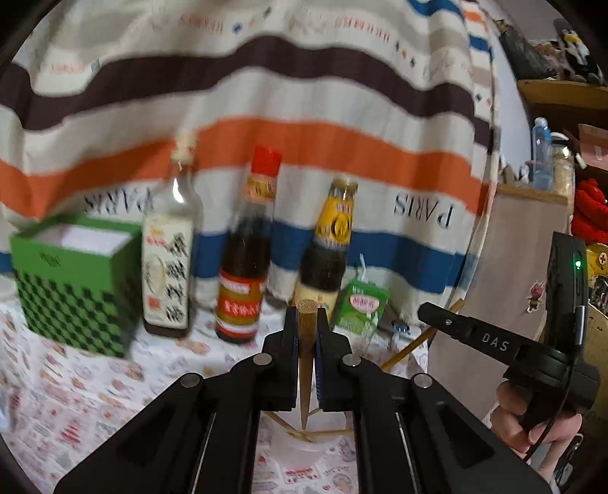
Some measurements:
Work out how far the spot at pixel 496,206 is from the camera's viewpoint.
roughly 30.5 centimeters
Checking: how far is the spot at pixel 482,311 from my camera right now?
roughly 31.7 centimeters
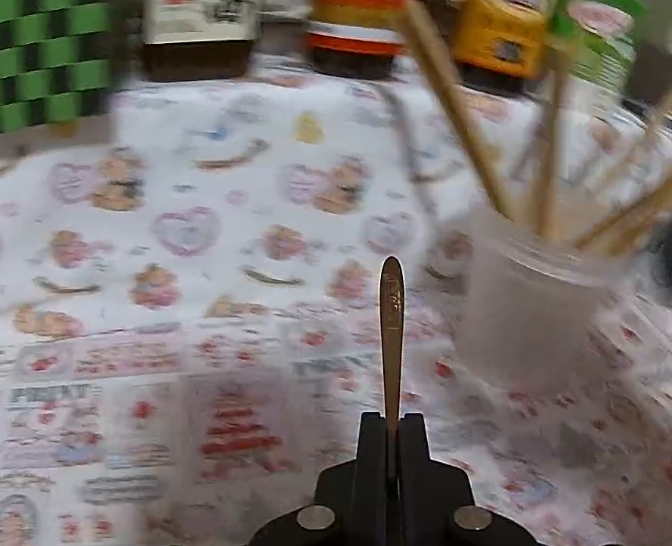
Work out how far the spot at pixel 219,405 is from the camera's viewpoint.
roughly 23.6 centimeters
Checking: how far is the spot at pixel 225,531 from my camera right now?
roughly 17.5 centimeters
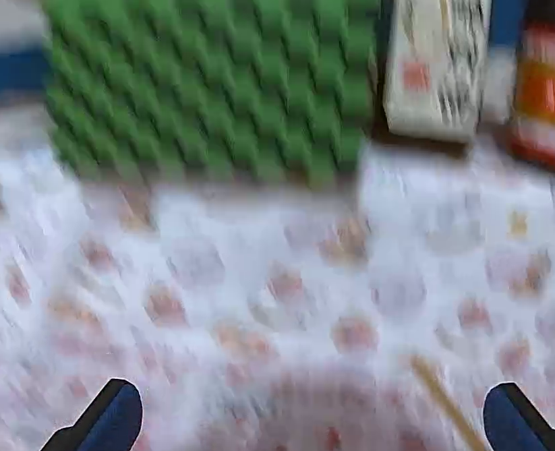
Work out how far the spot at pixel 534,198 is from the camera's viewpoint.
roughly 21.9 centimeters
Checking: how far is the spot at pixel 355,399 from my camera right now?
roughly 25.7 centimeters
